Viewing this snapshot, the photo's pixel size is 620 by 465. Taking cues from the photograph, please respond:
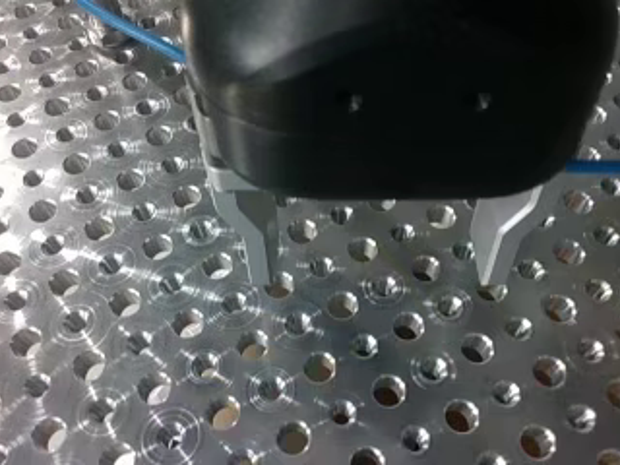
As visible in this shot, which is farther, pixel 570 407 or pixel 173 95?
pixel 173 95

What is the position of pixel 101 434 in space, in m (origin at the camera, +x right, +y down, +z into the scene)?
(-0.055, 0.053, 0.156)

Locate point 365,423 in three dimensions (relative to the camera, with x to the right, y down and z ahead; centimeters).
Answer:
(1.5, 5.1, 15.5)

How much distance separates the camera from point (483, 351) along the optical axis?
0.552 feet

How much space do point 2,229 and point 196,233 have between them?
61 mm

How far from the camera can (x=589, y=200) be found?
19.0 centimetres

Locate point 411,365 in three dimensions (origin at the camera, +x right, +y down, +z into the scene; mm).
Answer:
(28, 37, 163)

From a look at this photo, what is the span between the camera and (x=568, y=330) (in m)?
0.167

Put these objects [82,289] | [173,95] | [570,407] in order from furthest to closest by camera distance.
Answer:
1. [173,95]
2. [82,289]
3. [570,407]

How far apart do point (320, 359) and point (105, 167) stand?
0.099 metres

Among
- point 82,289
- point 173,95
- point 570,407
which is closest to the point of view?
point 570,407

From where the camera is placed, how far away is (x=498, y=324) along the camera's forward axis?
16.8cm

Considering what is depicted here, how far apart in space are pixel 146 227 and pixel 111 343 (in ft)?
0.128

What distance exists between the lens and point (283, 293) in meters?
0.176

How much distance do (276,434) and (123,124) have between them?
0.398 ft

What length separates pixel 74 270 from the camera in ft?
0.597

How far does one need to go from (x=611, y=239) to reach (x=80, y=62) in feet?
0.648

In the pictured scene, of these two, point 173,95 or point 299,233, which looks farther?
point 173,95

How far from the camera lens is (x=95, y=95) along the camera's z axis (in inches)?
8.65

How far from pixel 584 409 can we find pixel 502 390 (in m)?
0.021

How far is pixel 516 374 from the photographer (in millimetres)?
160

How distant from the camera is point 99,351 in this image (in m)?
0.168

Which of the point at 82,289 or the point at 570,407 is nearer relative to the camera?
the point at 570,407
